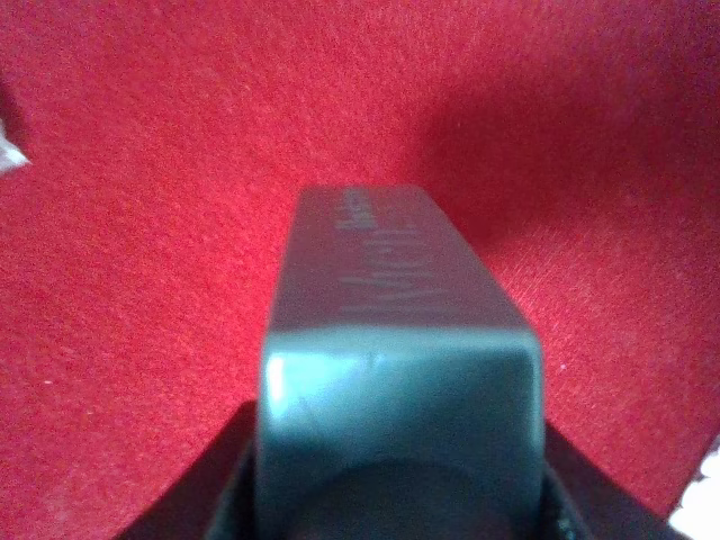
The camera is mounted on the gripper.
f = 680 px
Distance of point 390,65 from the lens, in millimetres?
It's roughly 260 millimeters from the lens.
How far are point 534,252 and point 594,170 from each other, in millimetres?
39 millimeters or so.
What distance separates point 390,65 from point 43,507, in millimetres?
They're about 225 millimeters apart.
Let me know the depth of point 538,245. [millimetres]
Approximately 274 millimeters.
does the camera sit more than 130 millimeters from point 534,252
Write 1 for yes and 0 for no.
1
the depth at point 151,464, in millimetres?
It's 281 millimeters away.
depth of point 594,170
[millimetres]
Estimated at 270 millimeters.
